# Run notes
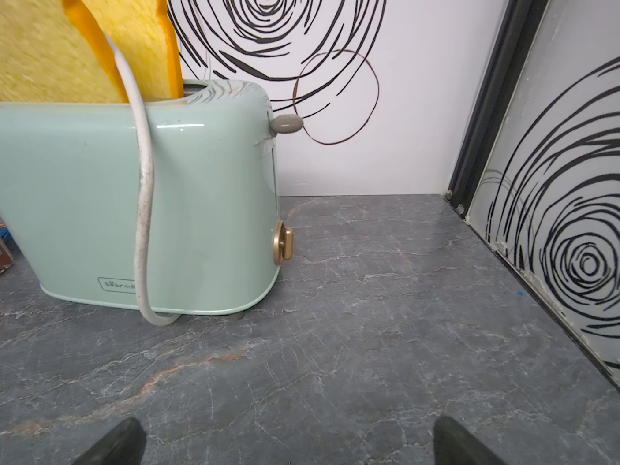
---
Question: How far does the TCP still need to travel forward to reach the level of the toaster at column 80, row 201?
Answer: 13.6 centimeters

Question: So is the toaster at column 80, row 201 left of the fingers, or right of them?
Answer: Left

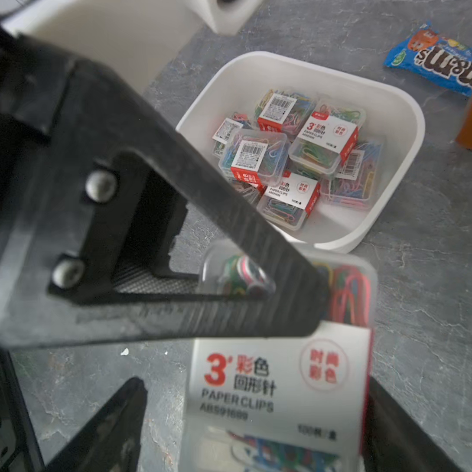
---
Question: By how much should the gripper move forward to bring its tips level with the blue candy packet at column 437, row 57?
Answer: 28.5 centimeters

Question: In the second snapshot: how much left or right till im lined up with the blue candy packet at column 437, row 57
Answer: Right: 19.5 centimeters

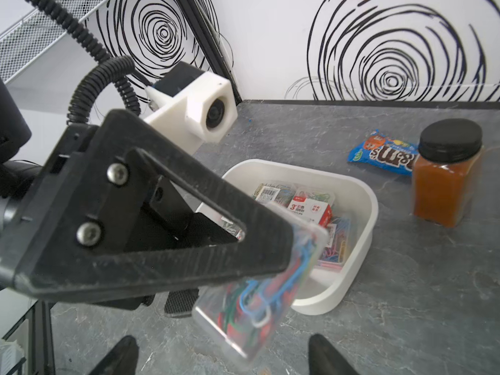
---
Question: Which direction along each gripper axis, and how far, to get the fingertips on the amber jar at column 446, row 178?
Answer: Right: 20.6 centimeters, up: 0.6 centimeters and forward: 15.1 centimeters

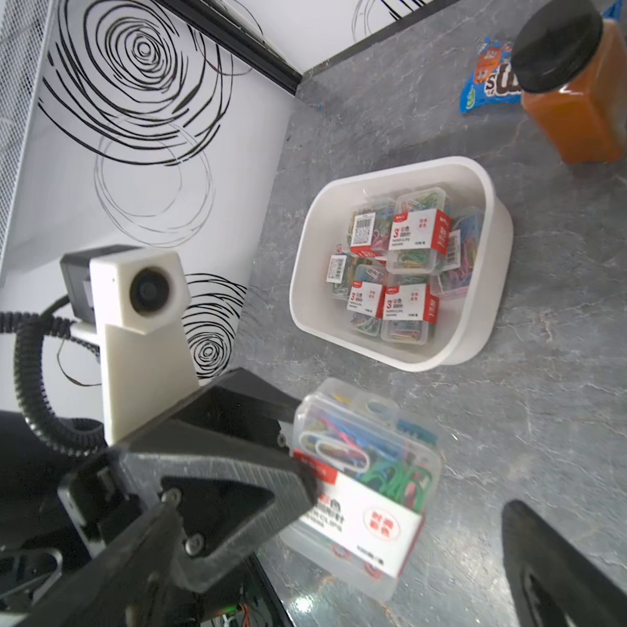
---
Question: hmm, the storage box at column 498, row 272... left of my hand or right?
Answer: Right

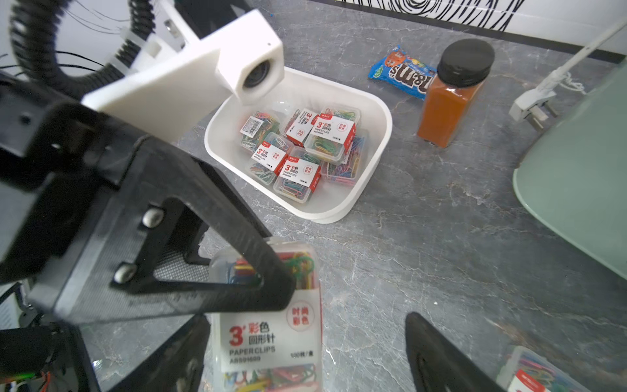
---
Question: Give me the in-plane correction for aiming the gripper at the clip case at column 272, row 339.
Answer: Left: 1.7 centimeters and down: 1.2 centimeters

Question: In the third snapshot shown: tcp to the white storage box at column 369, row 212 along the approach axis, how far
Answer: 18.0 centimeters

